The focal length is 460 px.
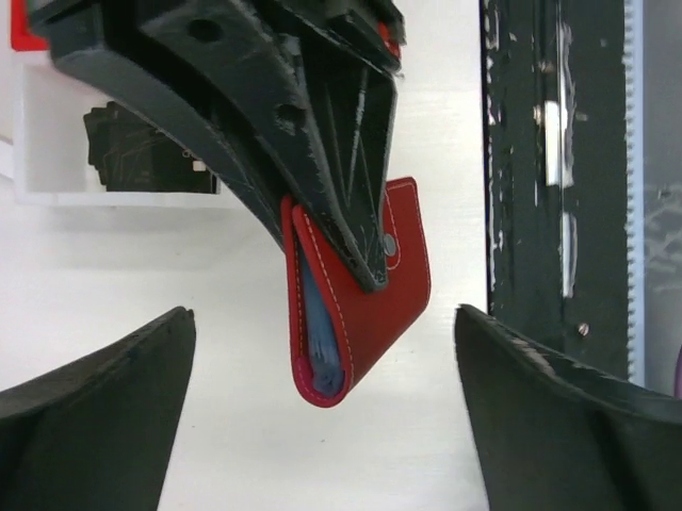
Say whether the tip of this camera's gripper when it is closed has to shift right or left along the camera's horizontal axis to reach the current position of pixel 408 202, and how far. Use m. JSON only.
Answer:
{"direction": "right", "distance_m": 0.037}

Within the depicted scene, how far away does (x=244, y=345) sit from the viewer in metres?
0.428

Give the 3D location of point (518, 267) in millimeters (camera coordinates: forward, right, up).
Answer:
(405, 154, -11)

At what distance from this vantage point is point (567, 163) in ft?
1.301

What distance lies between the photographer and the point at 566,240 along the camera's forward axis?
39.9 cm

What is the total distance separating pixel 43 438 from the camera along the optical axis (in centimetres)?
7.0

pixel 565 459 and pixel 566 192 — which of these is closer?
pixel 565 459

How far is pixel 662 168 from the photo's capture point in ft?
1.284

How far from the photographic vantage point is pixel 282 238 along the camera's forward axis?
15.8 cm

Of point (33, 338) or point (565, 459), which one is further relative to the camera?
point (33, 338)

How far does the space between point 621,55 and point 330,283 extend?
0.379 metres

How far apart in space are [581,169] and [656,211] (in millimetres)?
72

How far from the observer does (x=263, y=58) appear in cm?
10.5

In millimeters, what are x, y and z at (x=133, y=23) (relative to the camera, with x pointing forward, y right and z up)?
(105, -48, 54)

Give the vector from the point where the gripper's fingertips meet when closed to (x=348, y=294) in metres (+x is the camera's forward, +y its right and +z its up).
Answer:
(0.014, 0.009, 0.005)

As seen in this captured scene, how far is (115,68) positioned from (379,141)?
0.093 meters

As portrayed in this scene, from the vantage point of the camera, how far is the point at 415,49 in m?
0.405

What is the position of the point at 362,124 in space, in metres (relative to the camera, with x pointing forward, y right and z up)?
(0.167, 0.008, 0.048)

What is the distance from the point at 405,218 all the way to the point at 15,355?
17.33 inches

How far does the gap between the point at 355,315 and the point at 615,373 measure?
13.39 inches

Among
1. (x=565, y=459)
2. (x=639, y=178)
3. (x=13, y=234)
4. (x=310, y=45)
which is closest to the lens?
(x=565, y=459)

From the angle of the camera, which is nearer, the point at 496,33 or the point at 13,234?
the point at 496,33

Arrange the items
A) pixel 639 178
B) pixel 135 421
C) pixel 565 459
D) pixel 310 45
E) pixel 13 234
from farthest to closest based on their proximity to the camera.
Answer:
pixel 13 234 > pixel 639 178 > pixel 310 45 > pixel 135 421 > pixel 565 459

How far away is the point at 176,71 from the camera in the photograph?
114 millimetres

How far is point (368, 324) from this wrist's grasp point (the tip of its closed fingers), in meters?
0.027

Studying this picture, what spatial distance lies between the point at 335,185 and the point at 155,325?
6.9 cm

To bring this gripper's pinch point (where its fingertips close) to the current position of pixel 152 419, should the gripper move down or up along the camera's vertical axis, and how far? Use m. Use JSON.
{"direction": "down", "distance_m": 0.022}
